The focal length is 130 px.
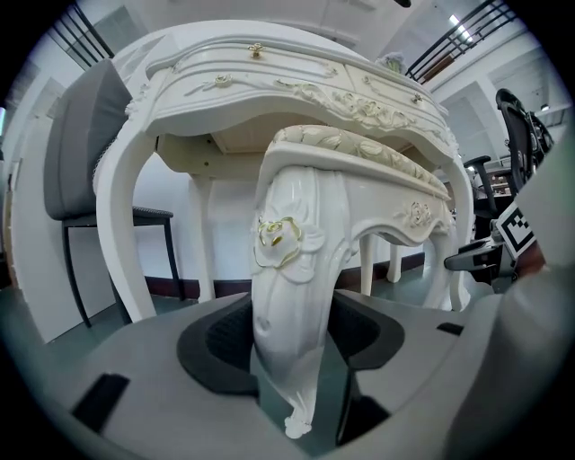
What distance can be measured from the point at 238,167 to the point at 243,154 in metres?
0.051

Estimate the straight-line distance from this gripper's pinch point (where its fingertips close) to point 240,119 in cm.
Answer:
24.5

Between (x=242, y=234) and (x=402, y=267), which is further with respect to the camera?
(x=402, y=267)

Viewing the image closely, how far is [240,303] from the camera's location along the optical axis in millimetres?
71

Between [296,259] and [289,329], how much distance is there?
37mm

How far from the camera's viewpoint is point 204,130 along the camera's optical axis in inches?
6.45

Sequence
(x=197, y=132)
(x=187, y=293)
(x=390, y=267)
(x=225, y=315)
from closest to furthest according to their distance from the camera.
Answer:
(x=225, y=315) < (x=197, y=132) < (x=187, y=293) < (x=390, y=267)

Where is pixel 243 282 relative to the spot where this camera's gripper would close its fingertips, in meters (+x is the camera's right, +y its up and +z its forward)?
(-0.207, -0.185, 0.442)

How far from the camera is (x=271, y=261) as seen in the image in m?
0.064

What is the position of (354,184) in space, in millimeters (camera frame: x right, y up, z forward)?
(37, 25, 71)

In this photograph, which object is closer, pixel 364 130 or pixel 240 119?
pixel 240 119

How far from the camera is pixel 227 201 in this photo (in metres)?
0.543

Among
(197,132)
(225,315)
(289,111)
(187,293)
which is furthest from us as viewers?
(187,293)

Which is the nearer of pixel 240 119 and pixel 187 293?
pixel 240 119

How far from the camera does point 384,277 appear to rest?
0.656 metres

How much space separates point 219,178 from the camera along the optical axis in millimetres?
461

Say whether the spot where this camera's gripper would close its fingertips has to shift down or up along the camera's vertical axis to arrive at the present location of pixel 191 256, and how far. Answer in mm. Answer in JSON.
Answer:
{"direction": "down", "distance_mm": 73}

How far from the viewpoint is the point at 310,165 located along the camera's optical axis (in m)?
0.068

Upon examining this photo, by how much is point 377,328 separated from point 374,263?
76.6 cm

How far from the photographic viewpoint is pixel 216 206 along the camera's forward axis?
0.536 metres

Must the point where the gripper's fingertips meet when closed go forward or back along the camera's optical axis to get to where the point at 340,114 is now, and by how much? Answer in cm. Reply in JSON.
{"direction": "forward", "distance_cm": 6.4}

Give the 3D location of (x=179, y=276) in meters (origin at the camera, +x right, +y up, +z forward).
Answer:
(-0.512, -0.226, 0.514)

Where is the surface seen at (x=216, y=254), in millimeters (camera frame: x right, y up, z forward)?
(-312, -116, 544)

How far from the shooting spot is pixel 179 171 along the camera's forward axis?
328mm

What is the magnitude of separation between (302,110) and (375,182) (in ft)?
0.648

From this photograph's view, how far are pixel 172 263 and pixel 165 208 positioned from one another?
0.835ft

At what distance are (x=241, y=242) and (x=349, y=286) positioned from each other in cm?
56.3
